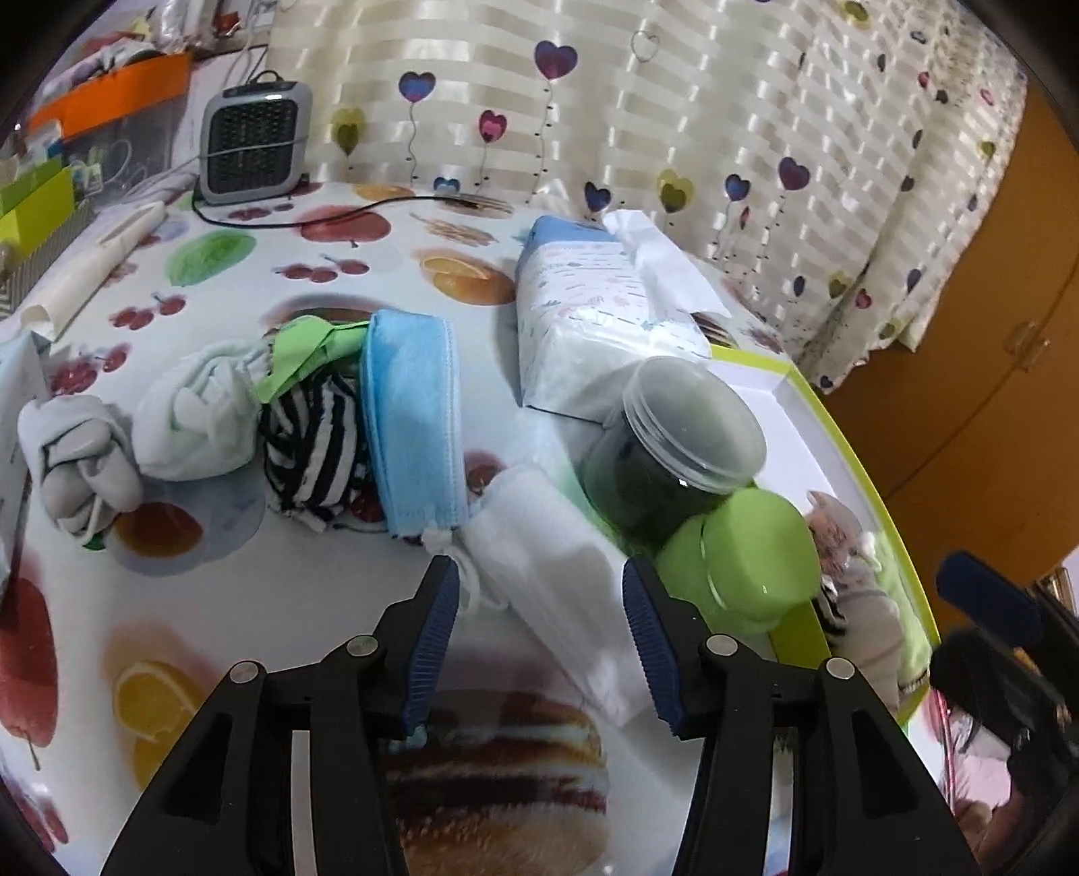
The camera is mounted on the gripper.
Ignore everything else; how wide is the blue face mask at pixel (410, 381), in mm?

35 millimetres

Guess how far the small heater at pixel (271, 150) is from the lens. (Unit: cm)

26 centimetres

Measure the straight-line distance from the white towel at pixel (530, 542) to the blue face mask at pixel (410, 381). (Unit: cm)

7 centimetres

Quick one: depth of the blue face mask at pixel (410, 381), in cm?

14 centimetres

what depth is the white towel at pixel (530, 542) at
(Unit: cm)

15 centimetres

